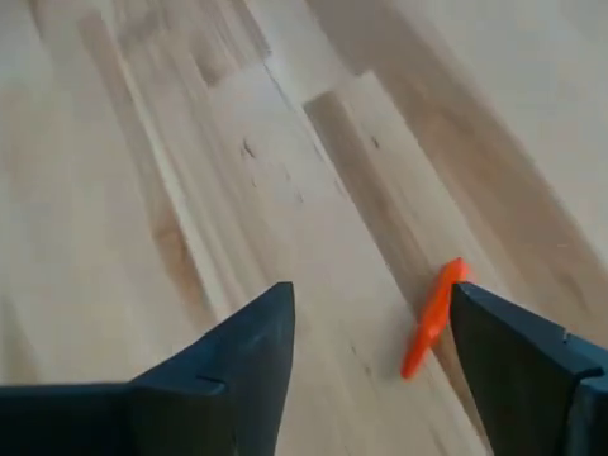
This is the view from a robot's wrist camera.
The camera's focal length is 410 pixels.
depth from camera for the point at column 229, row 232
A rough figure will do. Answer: It's roughly 22cm from the lens.
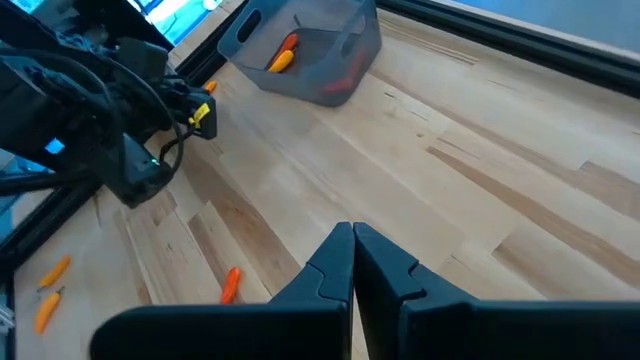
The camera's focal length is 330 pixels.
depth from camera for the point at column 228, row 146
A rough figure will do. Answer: It's roughly 47cm from the lens.
